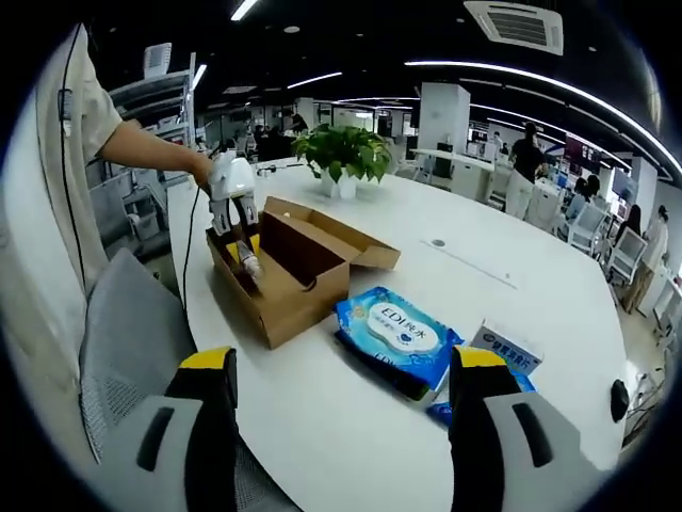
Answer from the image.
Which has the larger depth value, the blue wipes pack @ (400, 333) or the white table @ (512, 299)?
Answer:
the white table
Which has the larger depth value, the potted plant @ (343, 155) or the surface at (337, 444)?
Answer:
the potted plant @ (343, 155)
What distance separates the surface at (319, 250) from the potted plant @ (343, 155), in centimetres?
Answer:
approx. 49.5 cm
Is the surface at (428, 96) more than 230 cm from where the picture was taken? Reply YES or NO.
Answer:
YES
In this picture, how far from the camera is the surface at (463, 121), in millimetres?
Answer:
approx. 4269 mm
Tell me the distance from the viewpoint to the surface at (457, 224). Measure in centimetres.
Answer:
approx. 69.5 cm
